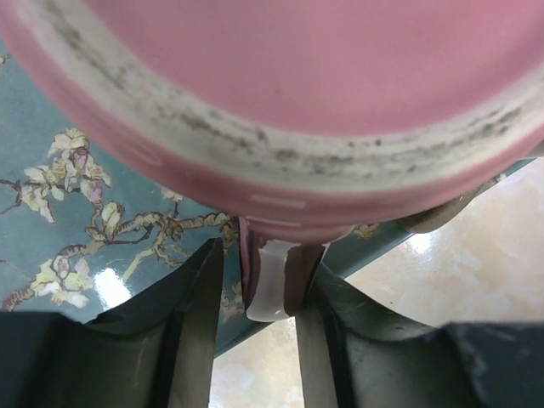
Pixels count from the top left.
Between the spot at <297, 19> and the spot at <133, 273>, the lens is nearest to the spot at <297, 19>.
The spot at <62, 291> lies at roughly 15.0 centimetres from the camera.
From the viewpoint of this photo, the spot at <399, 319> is 7.8 centimetres away.
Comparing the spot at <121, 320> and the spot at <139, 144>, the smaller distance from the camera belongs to the spot at <139, 144>.
